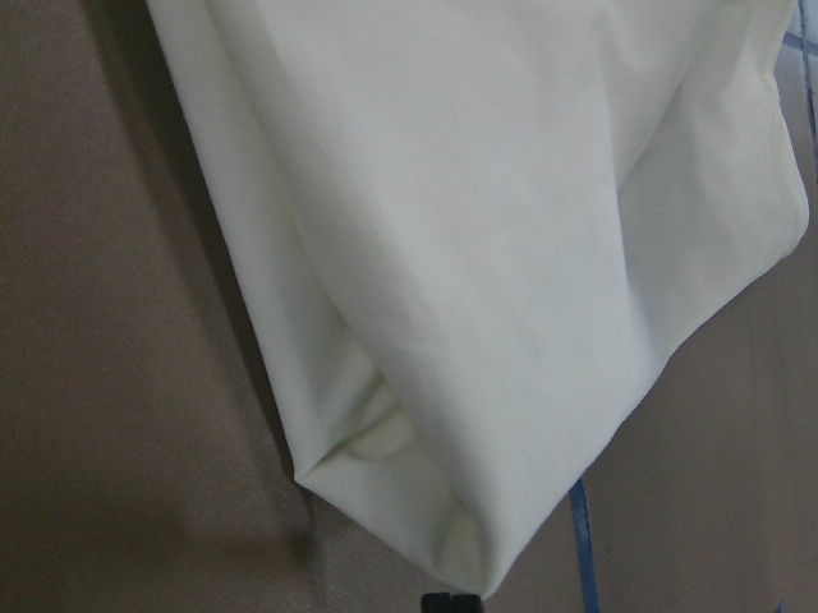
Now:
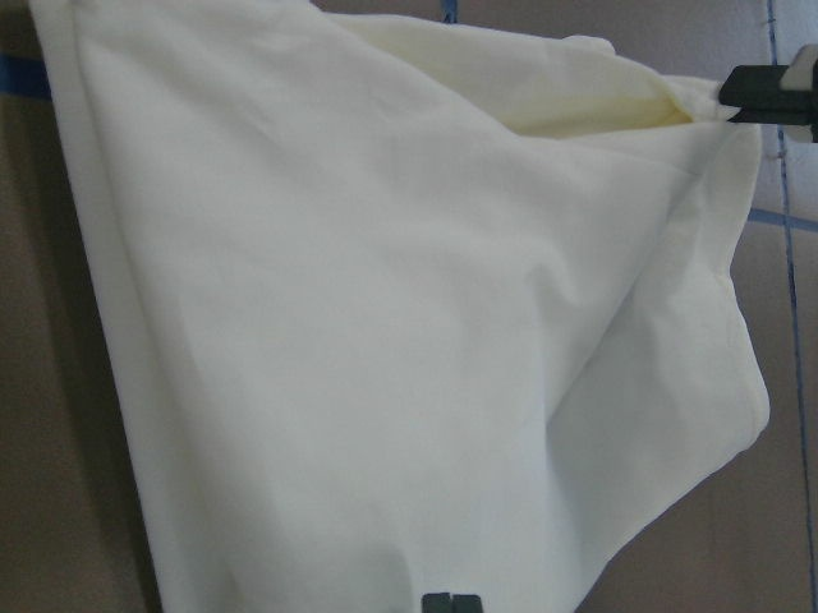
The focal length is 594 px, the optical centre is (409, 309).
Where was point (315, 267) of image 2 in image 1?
[381, 1]
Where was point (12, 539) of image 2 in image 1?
[111, 275]
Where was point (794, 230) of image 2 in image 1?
[810, 56]
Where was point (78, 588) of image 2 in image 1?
[185, 333]
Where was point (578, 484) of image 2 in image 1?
[640, 280]
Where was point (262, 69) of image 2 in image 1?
out of view
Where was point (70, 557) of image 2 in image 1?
[173, 300]
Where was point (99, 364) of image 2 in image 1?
[171, 97]
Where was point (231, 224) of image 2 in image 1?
out of view
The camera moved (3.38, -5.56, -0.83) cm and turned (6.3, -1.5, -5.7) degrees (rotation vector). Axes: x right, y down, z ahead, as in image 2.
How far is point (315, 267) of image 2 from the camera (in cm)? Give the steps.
Match in image 1: (381, 1)
Lens distortion: small
Corrected for the turn = (381, 1) rotated by (-6.3, 1.5, 5.7) degrees = (424, 79)
Disparity in y = 79 - 267 = -188 px
Pixels from centre = 79 - 309 = -230 px
Depth = (focal length * move down - pixels from centre * move ahead) / disparity = (594 * (-5.56) - (-230) * (-0.83)) / (-188) = (-3302.64 - 190.9) / (-188) = -3493.54 / (-188) = 18.6 cm
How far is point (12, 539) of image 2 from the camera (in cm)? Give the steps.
Match in image 1: (111, 275)
Lens distortion: small
Corrected for the turn = (111, 275) rotated by (-6.3, 1.5, 5.7) degrees = (133, 312)
Disparity in y = 312 - 539 = -227 px
Pixels from centre = 312 - 309 = 3 px
Depth = (focal length * move down - pixels from centre * move ahead) / disparity = (594 * (-5.56) - 3 * (-0.83)) / (-227) = (-3302.64 - (-2.49)) / (-227) = -3300.15 / (-227) = 14.5 cm
